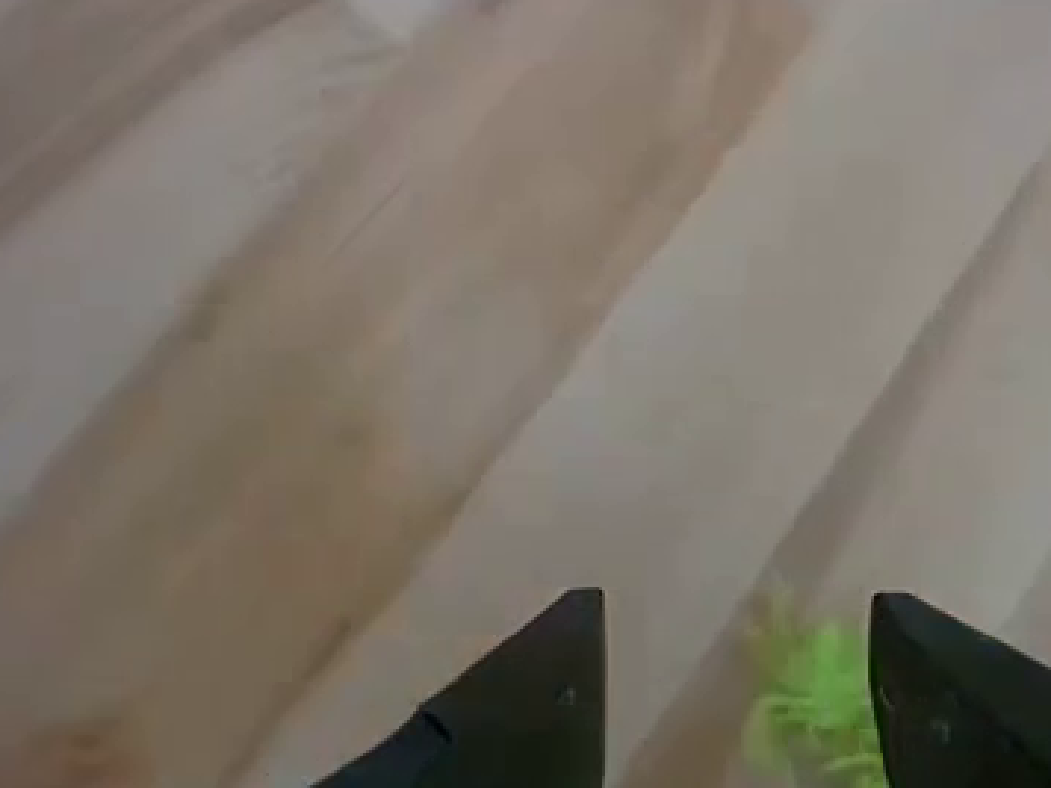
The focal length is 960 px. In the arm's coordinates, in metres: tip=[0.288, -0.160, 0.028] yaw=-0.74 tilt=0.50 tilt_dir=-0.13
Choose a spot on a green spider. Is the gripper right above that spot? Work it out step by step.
Green spider: pixel (813, 721)
Going straight down, the gripper lands at: (629, 581)
Gap right in the picture: about 0.031 m
Gap up in the picture: about -0.025 m
Picture right, in the arm's axes = (cos(yaw), sin(yaw)) = (cos(-0.74), sin(-0.74)) = (0.738, -0.674)
Picture up, in the arm's axes = (-sin(yaw), cos(yaw)) = (0.674, 0.738)
Move = gap right * picture right + gap up * picture up = 0.031 * (0.738, -0.674) + (-0.025) * (0.674, 0.738) = (0.006, -0.039) m
Goal = tip + move = (0.288, -0.160) + (0.006, -0.039) = (0.294, -0.199) m
Distance to move = sqrt(0.006^2 + (-0.039)^2) = 0.039 m
Lined up (within 0.02 m)? 0.039 >= 0.02, so no
